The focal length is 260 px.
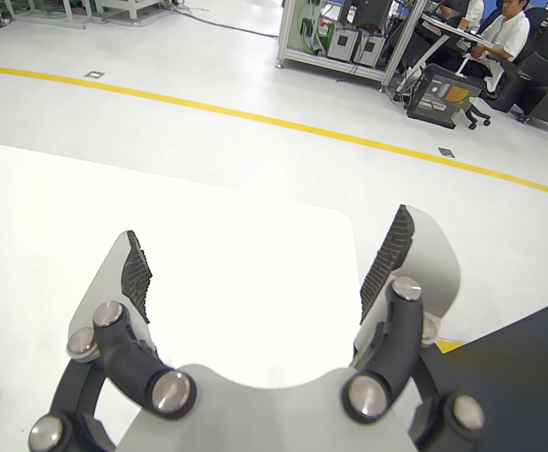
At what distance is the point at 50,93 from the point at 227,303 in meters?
2.348

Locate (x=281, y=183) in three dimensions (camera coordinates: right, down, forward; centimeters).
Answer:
(2.4, -23.8, 149.6)

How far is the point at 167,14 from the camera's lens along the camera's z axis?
331.4 centimetres

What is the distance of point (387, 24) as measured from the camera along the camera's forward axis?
3088 millimetres

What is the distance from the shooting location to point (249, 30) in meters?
3.344

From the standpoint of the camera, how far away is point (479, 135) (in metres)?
2.469

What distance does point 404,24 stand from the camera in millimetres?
2337

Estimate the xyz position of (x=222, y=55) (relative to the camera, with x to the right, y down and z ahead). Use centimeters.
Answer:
(-56.2, -175.2, 260.2)

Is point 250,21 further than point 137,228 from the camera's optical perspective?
Yes

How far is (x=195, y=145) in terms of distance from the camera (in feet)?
5.218

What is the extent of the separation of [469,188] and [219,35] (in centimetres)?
317.2

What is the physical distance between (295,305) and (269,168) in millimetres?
1307

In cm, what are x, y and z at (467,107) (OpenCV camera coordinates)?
(189.5, -116.0, 242.8)

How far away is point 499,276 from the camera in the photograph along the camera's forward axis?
52.77 inches

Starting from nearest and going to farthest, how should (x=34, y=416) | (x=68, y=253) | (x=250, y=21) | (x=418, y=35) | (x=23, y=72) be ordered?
(x=34, y=416), (x=68, y=253), (x=23, y=72), (x=418, y=35), (x=250, y=21)

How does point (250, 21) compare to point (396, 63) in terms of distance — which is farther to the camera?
point (250, 21)

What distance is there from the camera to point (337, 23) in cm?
242.4

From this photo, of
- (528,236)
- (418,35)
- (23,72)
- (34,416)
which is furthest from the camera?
(418,35)

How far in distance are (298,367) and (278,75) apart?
276.6cm

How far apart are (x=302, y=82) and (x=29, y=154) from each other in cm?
251.3

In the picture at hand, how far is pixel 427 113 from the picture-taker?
2.400m

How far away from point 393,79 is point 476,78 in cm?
82.0
